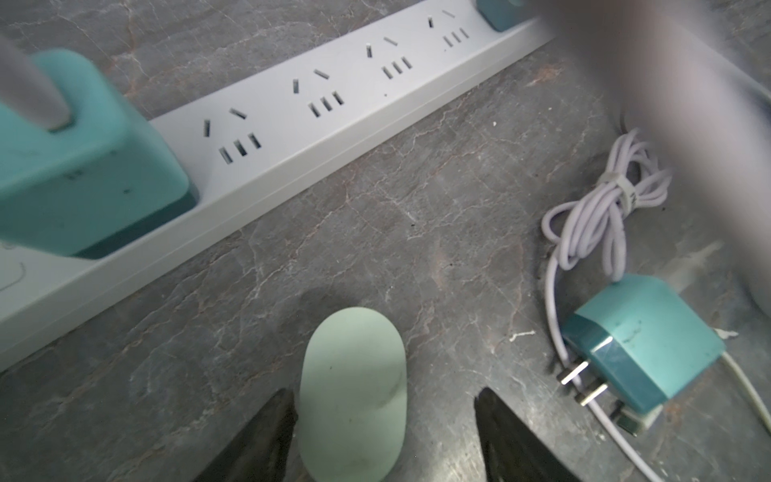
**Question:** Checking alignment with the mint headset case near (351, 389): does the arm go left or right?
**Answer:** left

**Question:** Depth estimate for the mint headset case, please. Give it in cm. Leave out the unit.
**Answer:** 9.7

